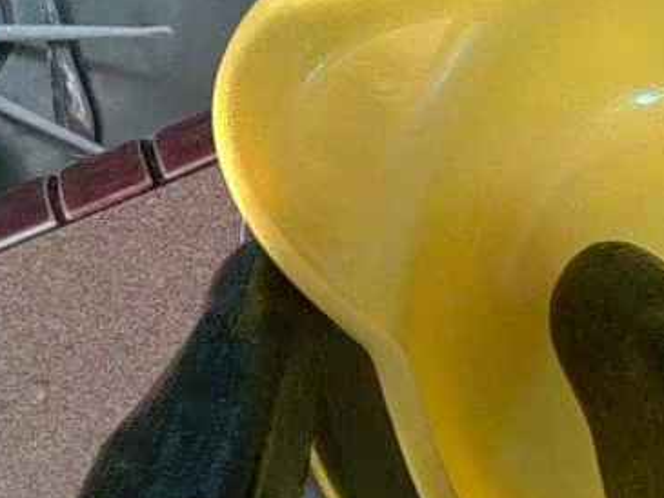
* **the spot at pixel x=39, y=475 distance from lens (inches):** 5.9
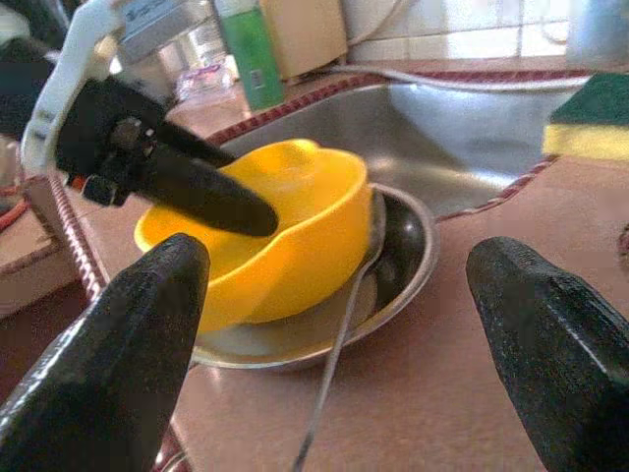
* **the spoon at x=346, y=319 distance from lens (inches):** 6.7
